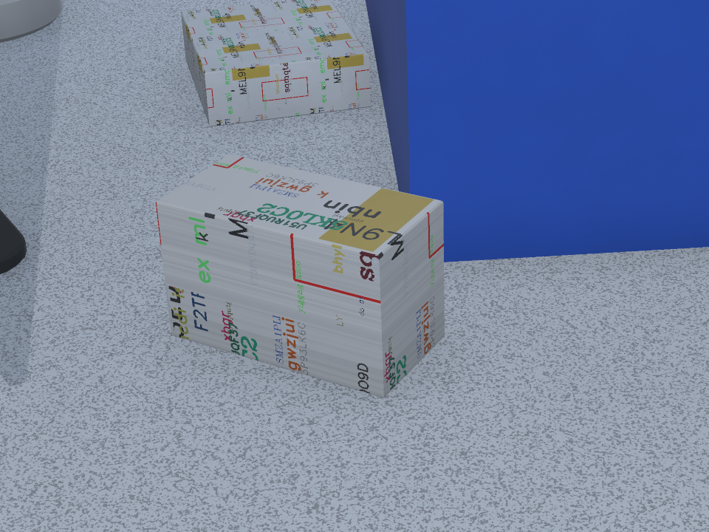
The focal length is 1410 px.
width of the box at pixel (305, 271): 9.6 cm
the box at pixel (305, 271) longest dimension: 14.2 cm
